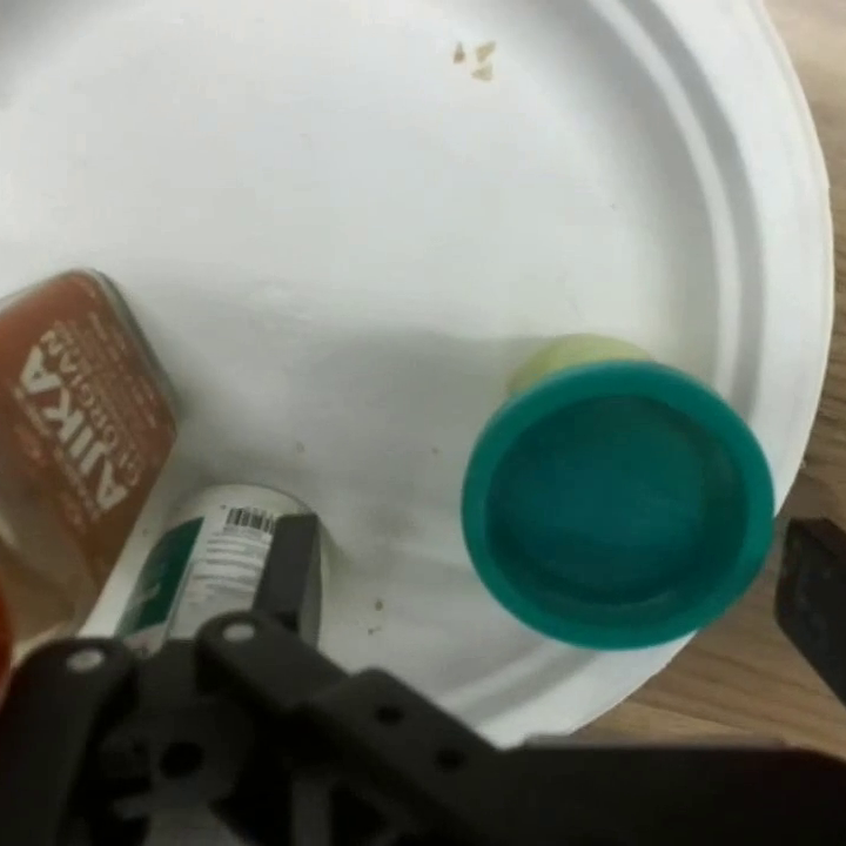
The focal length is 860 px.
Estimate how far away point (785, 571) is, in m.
0.16
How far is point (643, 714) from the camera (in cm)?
23.0
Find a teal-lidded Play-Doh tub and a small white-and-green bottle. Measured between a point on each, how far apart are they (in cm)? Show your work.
Teal-lidded Play-Doh tub: at (620, 507), depth: about 15.0 cm
Small white-and-green bottle: at (207, 564), depth: about 16.0 cm
Offset in the image plane: about 7.5 cm
Depth offset = 16.0 - 15.0 = 1.0 cm
Straight-line distance = sqrt(offset in the image plane^2 + depth offset^2) = sqrt(7.5^2 + 1.0^2) = 7.6 cm
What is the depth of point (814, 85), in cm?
17.3
